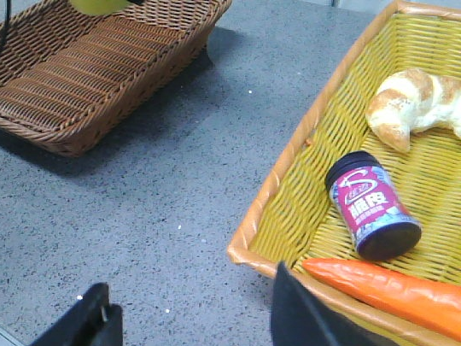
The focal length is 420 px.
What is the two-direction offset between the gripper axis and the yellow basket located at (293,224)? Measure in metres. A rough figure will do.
0.08 m to the right, 0.07 m down
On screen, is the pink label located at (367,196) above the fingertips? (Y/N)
Y
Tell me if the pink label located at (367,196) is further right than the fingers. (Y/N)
Y
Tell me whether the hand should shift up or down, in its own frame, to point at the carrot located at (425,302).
down
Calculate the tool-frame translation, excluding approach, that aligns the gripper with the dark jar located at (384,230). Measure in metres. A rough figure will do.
0.14 m to the right, 0.06 m down
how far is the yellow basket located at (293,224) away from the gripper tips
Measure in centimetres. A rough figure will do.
23 cm
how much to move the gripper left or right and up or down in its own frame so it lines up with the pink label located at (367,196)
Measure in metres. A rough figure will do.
0.13 m to the right, 0.04 m down
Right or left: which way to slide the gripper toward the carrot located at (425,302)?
right
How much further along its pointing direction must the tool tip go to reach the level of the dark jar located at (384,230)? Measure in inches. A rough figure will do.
7 in
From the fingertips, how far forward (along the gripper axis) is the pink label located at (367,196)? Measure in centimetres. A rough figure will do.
20 cm
